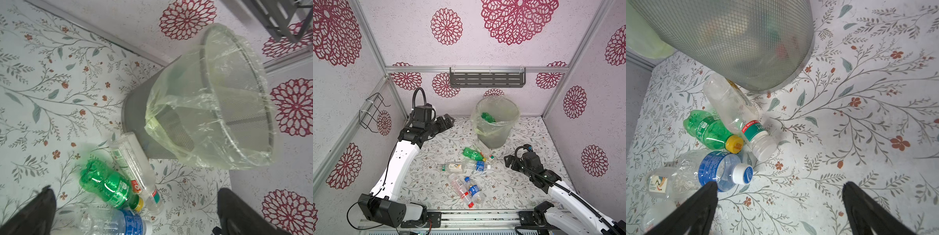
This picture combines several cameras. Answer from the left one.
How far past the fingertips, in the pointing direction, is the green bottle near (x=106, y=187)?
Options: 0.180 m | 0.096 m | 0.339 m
0.180 m
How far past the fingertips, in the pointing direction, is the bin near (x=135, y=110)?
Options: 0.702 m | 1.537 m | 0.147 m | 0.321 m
0.321 m
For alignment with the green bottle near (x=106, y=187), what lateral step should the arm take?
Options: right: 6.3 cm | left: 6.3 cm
left: 6.3 cm
